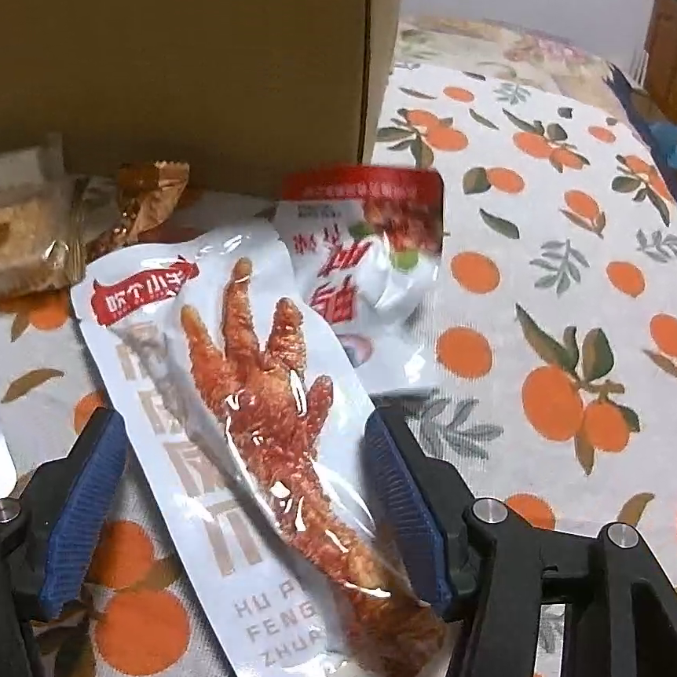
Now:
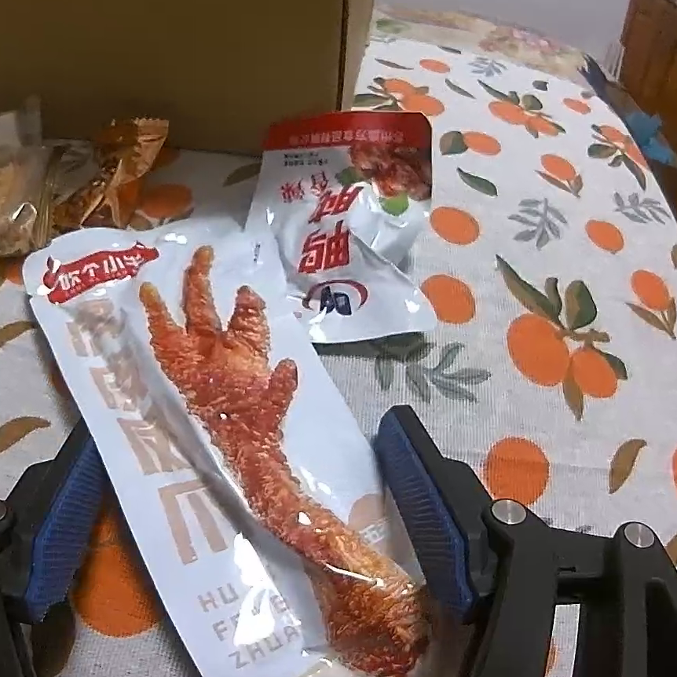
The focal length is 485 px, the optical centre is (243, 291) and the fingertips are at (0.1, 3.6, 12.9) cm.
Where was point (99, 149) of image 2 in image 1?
[121, 191]
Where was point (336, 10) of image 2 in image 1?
[357, 51]
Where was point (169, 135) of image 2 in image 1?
[189, 178]
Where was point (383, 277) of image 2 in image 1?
[389, 333]
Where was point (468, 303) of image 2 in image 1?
[484, 356]
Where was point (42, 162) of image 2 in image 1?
[67, 198]
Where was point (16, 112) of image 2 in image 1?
[38, 148]
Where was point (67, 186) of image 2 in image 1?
[91, 227]
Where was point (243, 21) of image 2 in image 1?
[262, 64]
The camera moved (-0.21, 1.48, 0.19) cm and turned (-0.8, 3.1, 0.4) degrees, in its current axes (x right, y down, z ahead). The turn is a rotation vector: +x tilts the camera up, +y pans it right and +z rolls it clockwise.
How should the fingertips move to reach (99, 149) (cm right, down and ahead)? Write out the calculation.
Match in image 1: (121, 191)
Lens distortion: too large to triangulate
Depth ≈ 18.5 cm
Right of the camera ≈ -5.9 cm
Down from the camera ≈ -5.8 cm
From the fingertips = (right, down, depth) − fingertips = (-5.9, -5.8, 18.5) − (0.1, 3.6, 12.9) = (-6.0, -9.4, 5.6) cm
Between the fingers? no
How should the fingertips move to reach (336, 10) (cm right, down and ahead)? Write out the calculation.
Match in image 1: (357, 51)
Lens distortion: too large to triangulate
Depth ≈ 14.0 cm
Right of the camera ≈ 3.1 cm
Down from the camera ≈ -9.3 cm
From the fingertips = (right, down, depth) − fingertips = (3.1, -9.3, 14.0) − (0.1, 3.6, 12.9) = (3.0, -12.9, 1.1) cm
Between the fingers? no
